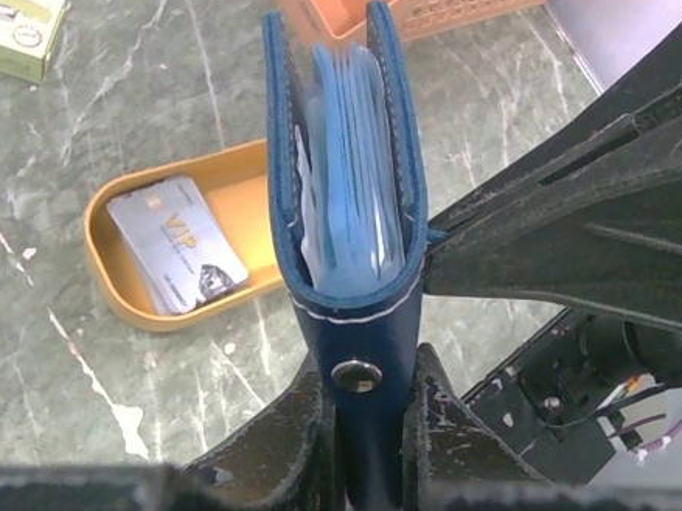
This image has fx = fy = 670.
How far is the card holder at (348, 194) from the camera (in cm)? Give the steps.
Actual size ≈ 1.7 cm
Edges: (287, 289), (417, 284)
Apparent size = √((417 - 287)² + (289 - 284)²) = 130 px
Depth = focal length · actual size / apparent size = 670 · 1.7 / 130 = 8.8 cm
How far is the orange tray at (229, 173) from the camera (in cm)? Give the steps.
Actual size ≈ 10.9 cm
Edges: (167, 165), (207, 317)
Apparent size = √((207 - 167)² + (317 - 165)²) = 157 px
Depth = focal length · actual size / apparent size = 670 · 10.9 / 157 = 46.5 cm
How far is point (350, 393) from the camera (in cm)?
10.2
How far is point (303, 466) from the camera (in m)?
0.078
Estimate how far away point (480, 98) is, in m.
0.669
